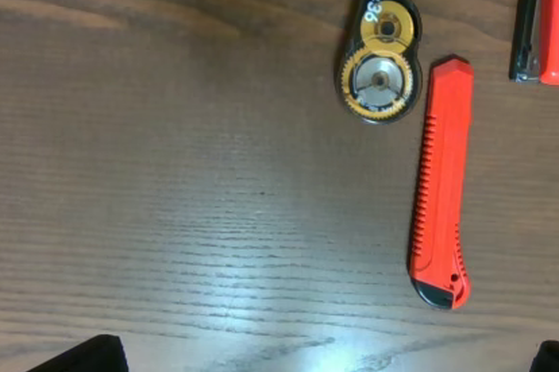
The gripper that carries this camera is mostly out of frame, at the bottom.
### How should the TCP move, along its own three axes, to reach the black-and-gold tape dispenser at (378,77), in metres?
0.029 metres right, 0.030 metres up, 0.177 metres forward.

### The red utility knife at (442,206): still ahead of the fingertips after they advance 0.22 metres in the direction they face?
Nope.

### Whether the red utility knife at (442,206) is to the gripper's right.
Yep.

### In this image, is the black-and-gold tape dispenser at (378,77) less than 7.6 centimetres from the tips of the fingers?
Nope.

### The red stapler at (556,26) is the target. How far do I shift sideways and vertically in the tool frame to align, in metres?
0.116 metres right, 0.058 metres up.

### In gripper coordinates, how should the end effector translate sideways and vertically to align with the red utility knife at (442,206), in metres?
0.069 metres right, 0.042 metres down.

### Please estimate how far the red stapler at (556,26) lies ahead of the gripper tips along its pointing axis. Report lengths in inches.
About 6.5 inches.

